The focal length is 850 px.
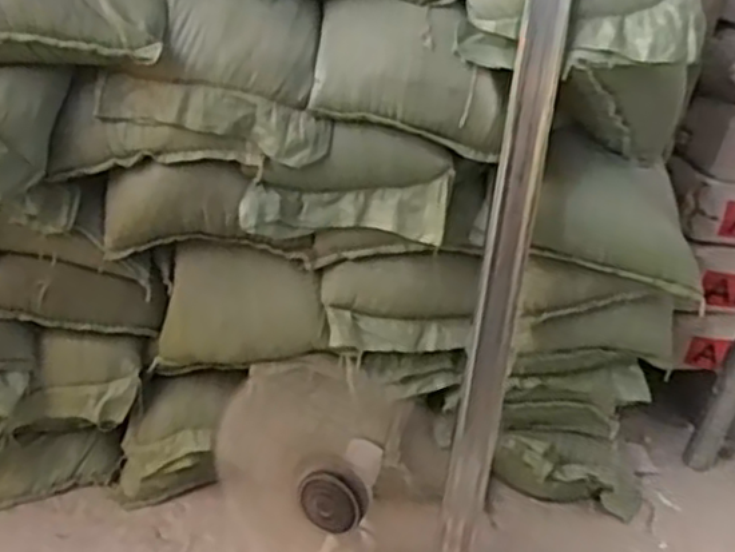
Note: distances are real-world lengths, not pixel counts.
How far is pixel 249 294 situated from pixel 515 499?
0.526 m

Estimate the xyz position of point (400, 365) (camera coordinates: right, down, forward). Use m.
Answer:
(0.042, 0.120, 1.164)

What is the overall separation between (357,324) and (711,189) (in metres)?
0.641

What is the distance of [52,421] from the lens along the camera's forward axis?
1.122 metres

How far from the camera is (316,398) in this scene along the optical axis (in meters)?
1.117

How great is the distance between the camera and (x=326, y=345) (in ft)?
3.615

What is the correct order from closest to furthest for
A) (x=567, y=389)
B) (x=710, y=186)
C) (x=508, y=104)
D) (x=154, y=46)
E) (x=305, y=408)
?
(x=154, y=46)
(x=508, y=104)
(x=305, y=408)
(x=567, y=389)
(x=710, y=186)

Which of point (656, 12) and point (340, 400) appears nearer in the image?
point (656, 12)

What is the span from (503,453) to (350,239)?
41.4 cm

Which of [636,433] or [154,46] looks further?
[636,433]

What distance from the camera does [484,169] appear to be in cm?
109.3

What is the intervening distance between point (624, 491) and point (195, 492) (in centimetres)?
62.4

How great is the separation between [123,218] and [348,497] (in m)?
0.407

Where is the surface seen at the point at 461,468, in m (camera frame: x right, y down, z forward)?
(0.114, 0.238, 1.086)

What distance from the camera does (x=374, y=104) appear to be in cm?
94.8

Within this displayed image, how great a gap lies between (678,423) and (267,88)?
38.04 inches

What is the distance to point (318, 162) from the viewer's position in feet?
3.218

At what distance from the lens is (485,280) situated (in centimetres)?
103.2

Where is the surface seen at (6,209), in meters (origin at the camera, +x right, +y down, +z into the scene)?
(-0.417, -0.077, 0.939)

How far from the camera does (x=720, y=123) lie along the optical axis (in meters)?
1.389

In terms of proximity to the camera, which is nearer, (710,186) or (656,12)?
(656,12)

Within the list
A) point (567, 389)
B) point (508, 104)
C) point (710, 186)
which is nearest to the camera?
point (508, 104)

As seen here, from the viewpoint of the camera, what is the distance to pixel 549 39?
939 mm
